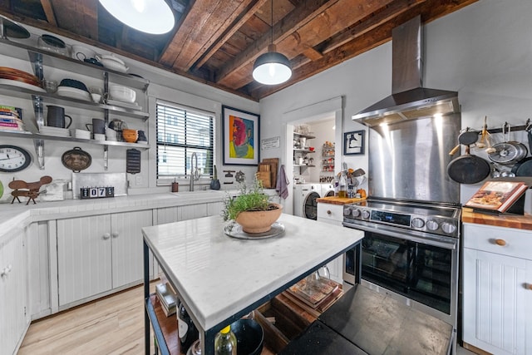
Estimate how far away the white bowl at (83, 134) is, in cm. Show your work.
Edge pixels: (74, 133), (91, 135)
True span ~ 17.2 cm
Apparent span = sqrt((91 - 74)**2 + (135 - 133)**2) = 17 px
Focal length ~ 200 px
Distance = focal length * true span / apparent span = 200 * 17.2 / 17 = 202.4 cm
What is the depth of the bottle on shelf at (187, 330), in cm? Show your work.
Edge pixels: (181, 303), (185, 354)
True span ~ 22.2 cm
Apparent span = sqrt((185 - 181)**2 + (354 - 303)**2) = 51 px
Distance = focal length * true span / apparent span = 200 * 22.2 / 51 = 87.1 cm
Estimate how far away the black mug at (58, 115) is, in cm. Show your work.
Edge pixels: (46, 119), (72, 119)
True span ~ 25.9 cm
Apparent span = 72 - 46 = 26 px
Distance = focal length * true span / apparent span = 200 * 25.9 / 26 = 199.2 cm
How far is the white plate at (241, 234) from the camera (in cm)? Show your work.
Edge pixels: (224, 229), (284, 231)
True span ~ 31.0 cm
Apparent span = sqrt((284 - 224)**2 + (231 - 229)**2) = 60 px
Distance = focal length * true span / apparent span = 200 * 31.0 / 60 = 103.3 cm
